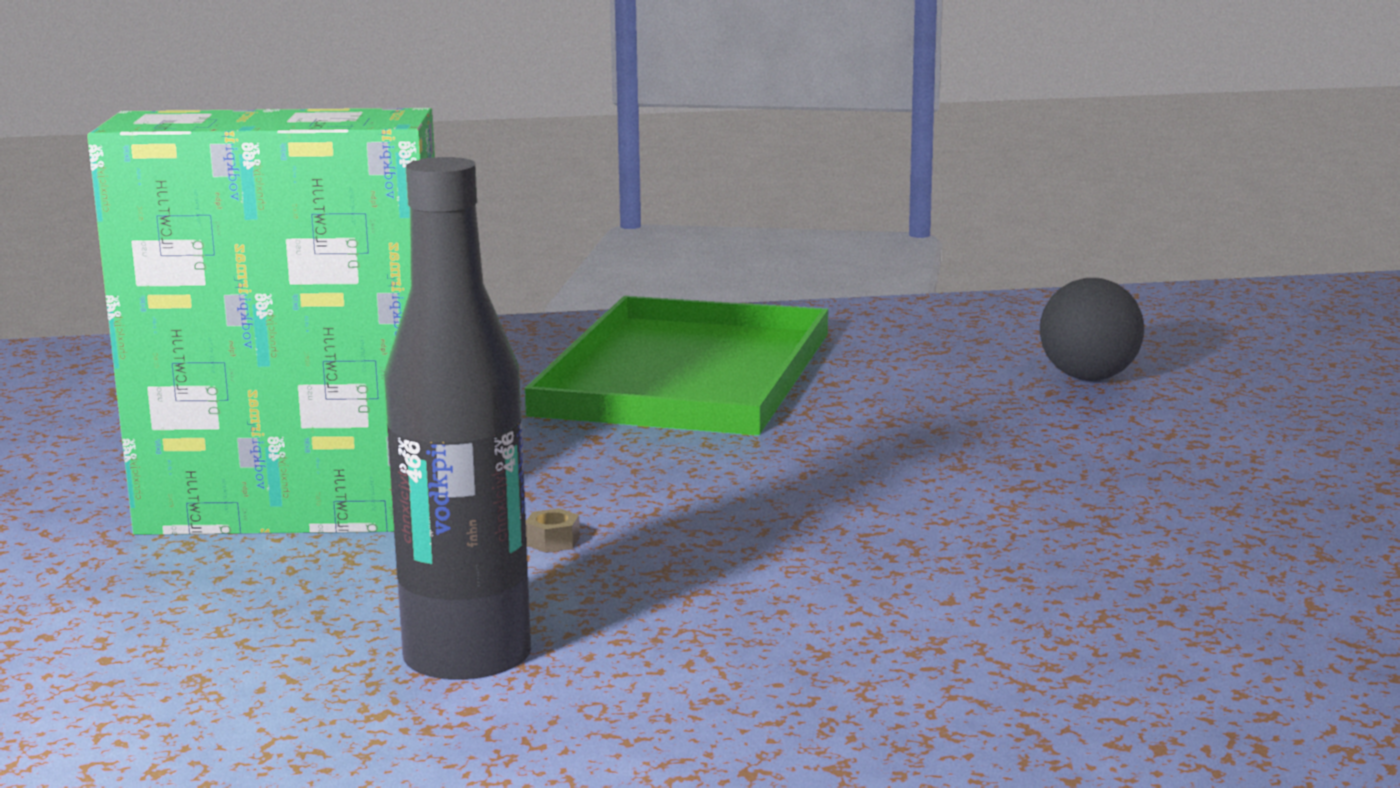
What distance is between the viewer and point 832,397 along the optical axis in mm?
1254

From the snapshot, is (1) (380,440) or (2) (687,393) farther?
(2) (687,393)

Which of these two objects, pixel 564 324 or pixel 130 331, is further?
pixel 564 324

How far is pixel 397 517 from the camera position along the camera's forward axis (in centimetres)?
88.2

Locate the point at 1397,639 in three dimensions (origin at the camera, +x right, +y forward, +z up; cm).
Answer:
(32.6, 92.1, -11.5)

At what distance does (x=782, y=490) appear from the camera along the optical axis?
3.625ft

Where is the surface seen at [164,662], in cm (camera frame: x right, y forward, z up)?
(-24.8, 91.2, -12.4)

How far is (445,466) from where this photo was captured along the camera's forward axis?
2.815 feet

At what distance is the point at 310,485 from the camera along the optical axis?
104.5 centimetres

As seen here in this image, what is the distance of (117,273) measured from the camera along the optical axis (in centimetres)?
100.6

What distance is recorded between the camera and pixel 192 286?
1.009 metres

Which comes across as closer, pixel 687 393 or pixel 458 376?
pixel 458 376

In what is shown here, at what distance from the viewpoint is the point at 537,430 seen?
1202mm

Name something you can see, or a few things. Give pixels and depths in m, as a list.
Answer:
- bottle (455, 446): 0.855 m
- tray (681, 365): 1.309 m

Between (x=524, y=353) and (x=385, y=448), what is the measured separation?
0.317 metres

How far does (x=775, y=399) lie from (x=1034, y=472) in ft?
0.591

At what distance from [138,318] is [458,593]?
26.0cm

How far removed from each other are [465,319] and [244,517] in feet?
0.869
